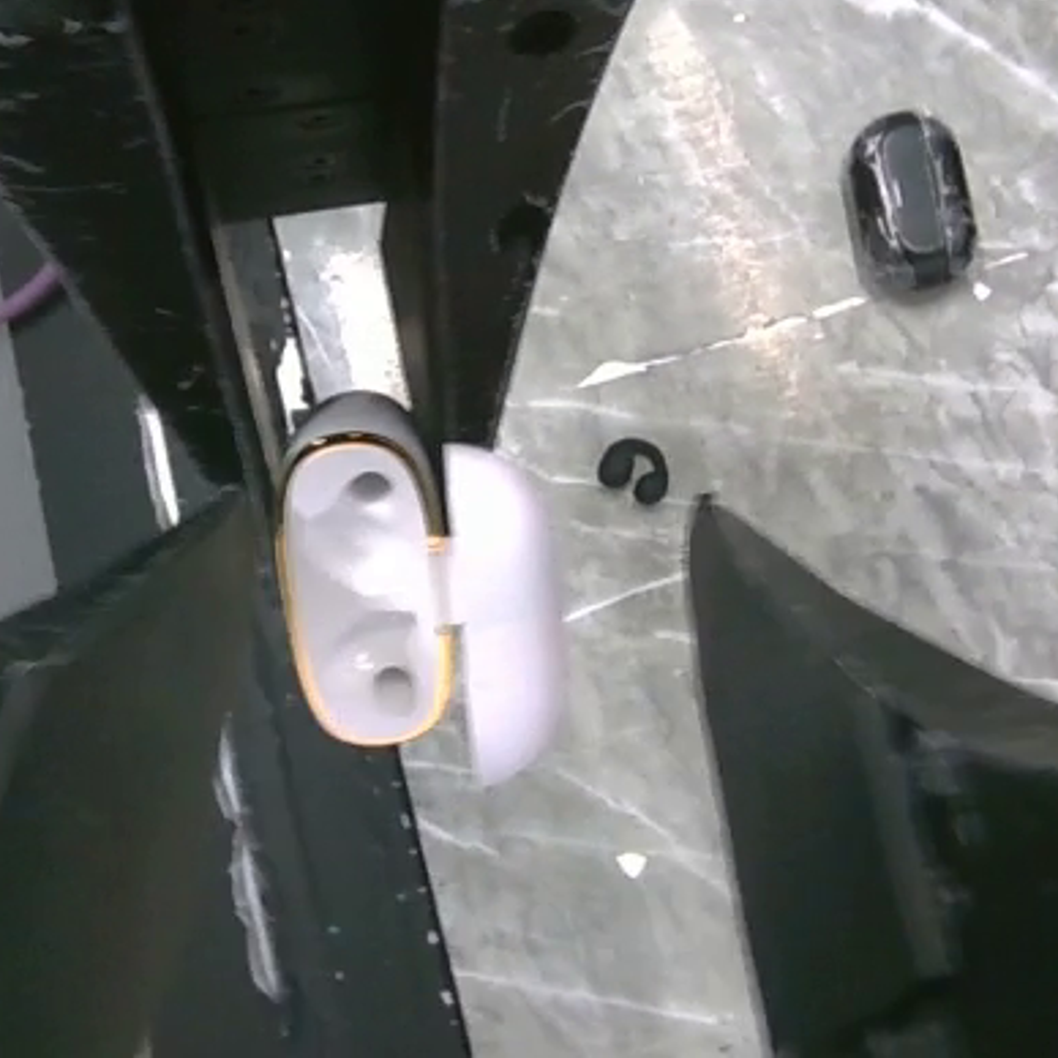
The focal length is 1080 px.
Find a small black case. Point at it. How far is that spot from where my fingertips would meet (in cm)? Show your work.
Where the fingertips would meet: pixel (464, 531), depth ≈ 14.9 cm
Small black case: pixel (909, 200), depth ≈ 38.1 cm
Forward = object depth - fingertip depth = 38.1 - 14.9 = 23.2 cm
Right of the fingertips ≈ 15.0 cm
Down from the fingertips ≈ -8.9 cm
Total distance = √(forward² + right² + down²) = √(23.2² + 15.0² + (-8.9)²) = 29.0 cm
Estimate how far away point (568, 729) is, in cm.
39.2
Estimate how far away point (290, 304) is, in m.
0.435
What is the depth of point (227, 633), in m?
0.138
